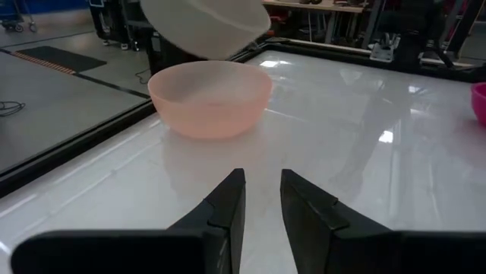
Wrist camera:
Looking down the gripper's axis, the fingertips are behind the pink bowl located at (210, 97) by 33.0 cm.
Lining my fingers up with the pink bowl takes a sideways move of 7.1 cm to the left.
